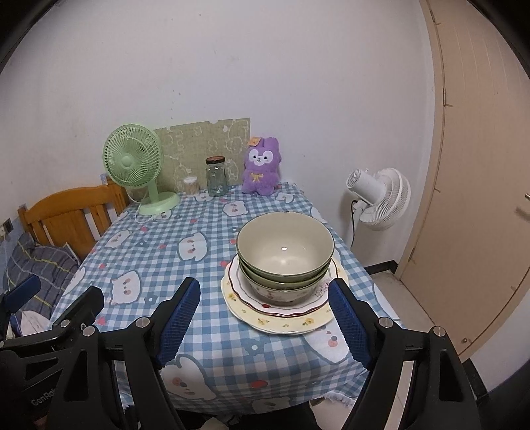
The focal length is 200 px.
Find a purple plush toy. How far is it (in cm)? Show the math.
Location: (262, 158)
Opposite edges: (244, 164), (278, 167)
Size in the image = √((278 − 244)² + (167 − 164)²) = 34 px
Actual size ≈ 12.5 cm
Depth = focal length × actual size / size in the image = 200 × 12.5 / 34 = 73.5 cm
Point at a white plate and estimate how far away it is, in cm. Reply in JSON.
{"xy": [241, 287], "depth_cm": 30.3}
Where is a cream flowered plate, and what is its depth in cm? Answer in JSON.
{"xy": [273, 324], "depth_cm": 25.1}
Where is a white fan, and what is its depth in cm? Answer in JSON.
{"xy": [383, 194], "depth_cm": 73.0}
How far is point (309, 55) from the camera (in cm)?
59.2
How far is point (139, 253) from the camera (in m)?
0.451
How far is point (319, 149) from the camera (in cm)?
81.7
